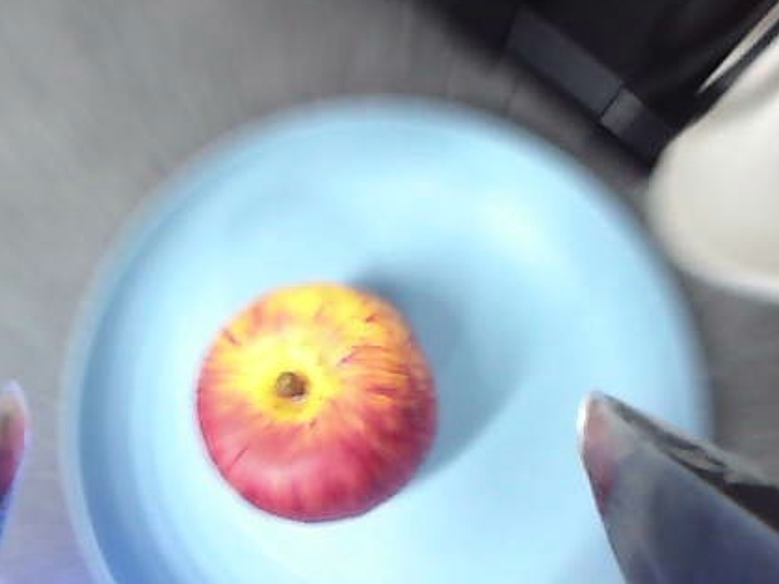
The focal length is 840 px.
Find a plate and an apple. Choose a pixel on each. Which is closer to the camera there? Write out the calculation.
Plate: pixel (517, 294), depth: about 28.2 cm
Apple: pixel (318, 402), depth: about 22.2 cm
Comparison: 22.2 < 28.2
Answer: apple
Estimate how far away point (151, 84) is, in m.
0.327
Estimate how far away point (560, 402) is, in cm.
27.5
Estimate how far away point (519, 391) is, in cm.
27.8
